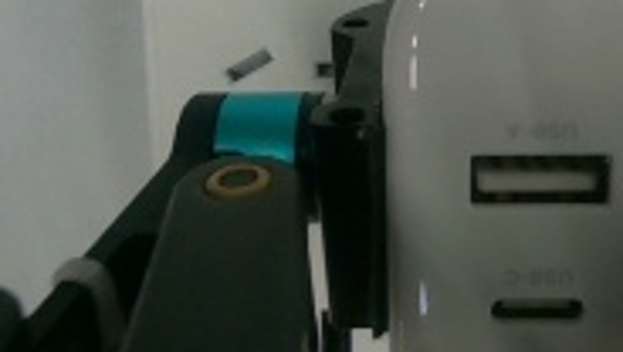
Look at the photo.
Q: Is it the spot at pixel [367, 221] or the spot at pixel [22, 72] that's farther from the camera?
[1] the spot at pixel [22, 72]
[2] the spot at pixel [367, 221]
A: 1
Q: Tell me the distance from the camera to the white charger at [533, 208].
[1] 5.0 centimeters
[2] 13.5 centimeters
[3] 3.1 centimeters
[4] 8.2 centimeters
A: 4
Q: Depth of the spot at pixel [543, 343] from the viewer?
[1] 8.9 centimeters
[2] 4.4 centimeters
A: 1
